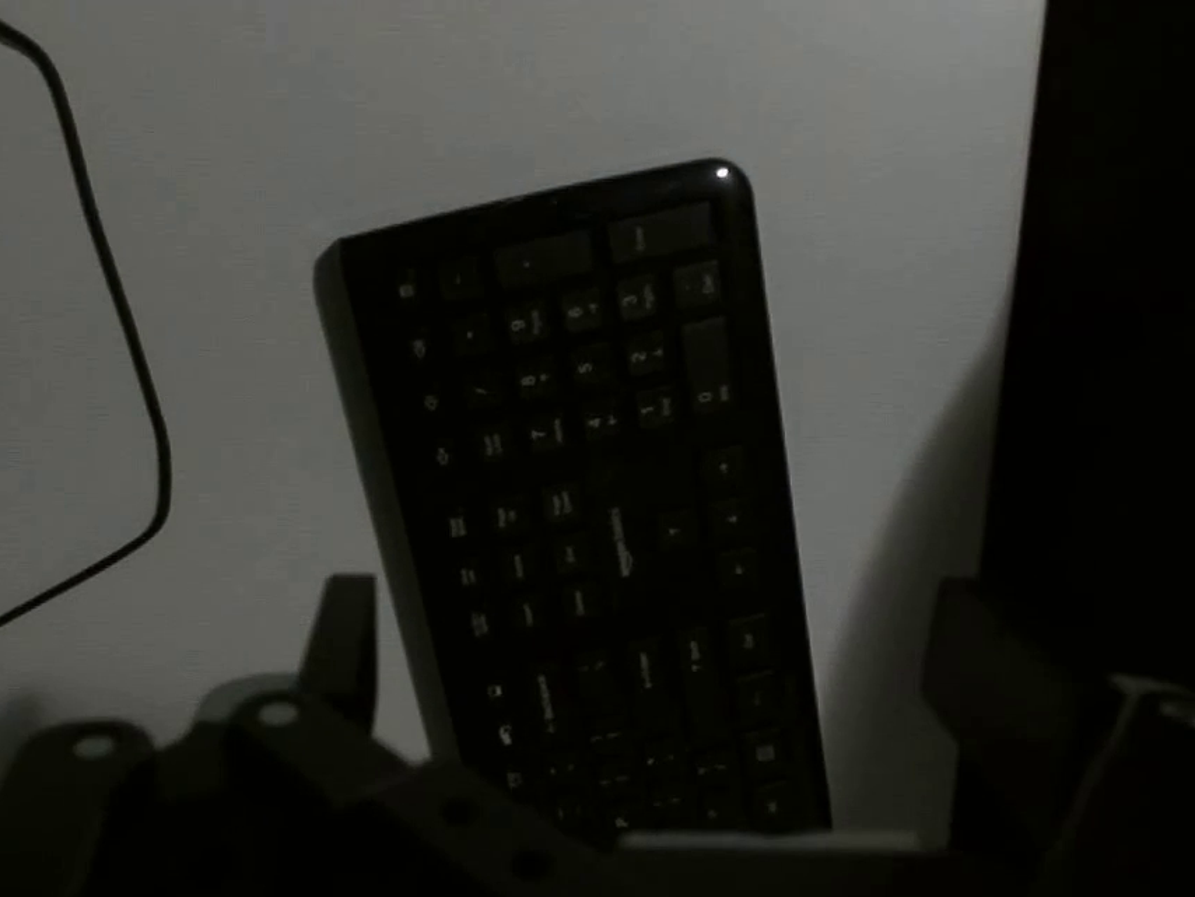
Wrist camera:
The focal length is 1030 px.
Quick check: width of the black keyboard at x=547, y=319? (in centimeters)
roughly 14.9 centimeters

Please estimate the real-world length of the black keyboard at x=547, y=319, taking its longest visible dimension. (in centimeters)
roughly 24.2 centimeters

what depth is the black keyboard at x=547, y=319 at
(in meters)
roughly 0.346 meters

